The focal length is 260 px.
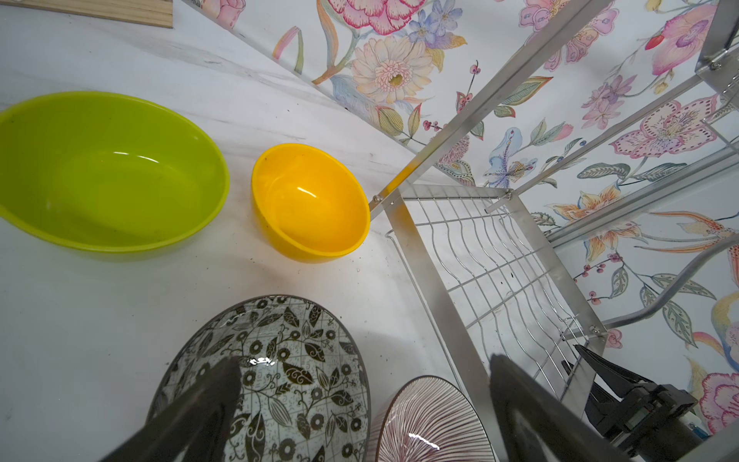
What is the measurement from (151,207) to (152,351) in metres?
0.096

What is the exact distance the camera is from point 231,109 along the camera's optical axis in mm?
299

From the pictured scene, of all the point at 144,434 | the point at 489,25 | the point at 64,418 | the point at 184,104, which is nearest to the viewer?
the point at 144,434

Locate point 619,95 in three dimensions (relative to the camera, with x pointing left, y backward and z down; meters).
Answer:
(-0.469, -0.479, -0.224)

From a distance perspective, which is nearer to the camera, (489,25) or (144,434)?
(144,434)

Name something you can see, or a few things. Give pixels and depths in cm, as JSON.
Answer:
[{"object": "black-and-white bowl", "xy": [287, 360], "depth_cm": 19.3}]

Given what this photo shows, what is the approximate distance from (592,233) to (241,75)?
2.881ft

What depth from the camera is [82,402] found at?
0.460 ft

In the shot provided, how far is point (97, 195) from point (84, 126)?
43mm

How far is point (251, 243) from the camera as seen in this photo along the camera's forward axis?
0.236 metres

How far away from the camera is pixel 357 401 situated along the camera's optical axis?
17.2cm

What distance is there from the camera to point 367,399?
0.556 feet

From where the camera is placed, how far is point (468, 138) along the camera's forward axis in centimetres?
55.4

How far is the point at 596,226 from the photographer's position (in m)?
0.687

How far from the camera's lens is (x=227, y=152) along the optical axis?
0.881 feet

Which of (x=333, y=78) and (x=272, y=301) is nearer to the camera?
(x=272, y=301)

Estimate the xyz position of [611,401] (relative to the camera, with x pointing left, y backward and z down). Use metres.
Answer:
(-0.300, -0.317, 0.202)
